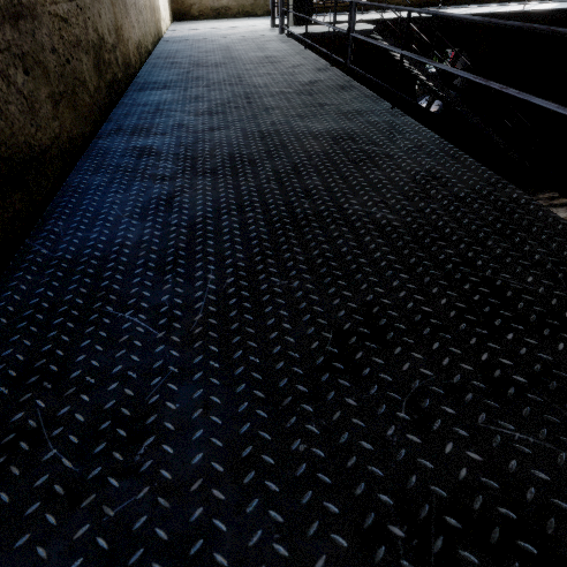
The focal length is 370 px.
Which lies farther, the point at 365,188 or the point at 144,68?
the point at 144,68

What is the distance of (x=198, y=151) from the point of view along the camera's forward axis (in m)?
2.62

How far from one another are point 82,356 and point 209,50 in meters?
6.76

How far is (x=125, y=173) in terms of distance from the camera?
233 cm

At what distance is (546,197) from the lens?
36.4 feet

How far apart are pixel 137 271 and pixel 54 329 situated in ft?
1.27

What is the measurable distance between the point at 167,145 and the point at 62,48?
0.86 m

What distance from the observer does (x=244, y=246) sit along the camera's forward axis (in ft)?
5.41

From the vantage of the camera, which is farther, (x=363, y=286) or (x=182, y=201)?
(x=182, y=201)

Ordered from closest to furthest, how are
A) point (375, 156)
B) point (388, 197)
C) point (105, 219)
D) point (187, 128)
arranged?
point (105, 219) < point (388, 197) < point (375, 156) < point (187, 128)

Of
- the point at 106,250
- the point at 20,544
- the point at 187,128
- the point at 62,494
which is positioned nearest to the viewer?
the point at 20,544

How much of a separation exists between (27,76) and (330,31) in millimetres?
7665

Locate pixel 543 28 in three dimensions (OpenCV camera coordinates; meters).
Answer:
(1.15, -1.12, 1.79)

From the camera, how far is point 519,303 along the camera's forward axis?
4.37 ft

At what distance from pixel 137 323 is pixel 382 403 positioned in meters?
0.85

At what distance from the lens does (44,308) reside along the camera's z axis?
133 cm

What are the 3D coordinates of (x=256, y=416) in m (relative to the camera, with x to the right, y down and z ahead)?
(-0.07, 0.36, 0.97)

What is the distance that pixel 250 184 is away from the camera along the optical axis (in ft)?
7.09

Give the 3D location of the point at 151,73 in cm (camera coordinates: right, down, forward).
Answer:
(-173, -272, 498)

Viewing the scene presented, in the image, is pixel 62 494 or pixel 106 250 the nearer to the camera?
pixel 62 494

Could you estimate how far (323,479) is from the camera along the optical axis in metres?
0.84

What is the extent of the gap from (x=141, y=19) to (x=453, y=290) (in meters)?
6.53

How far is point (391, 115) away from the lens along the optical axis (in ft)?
10.4
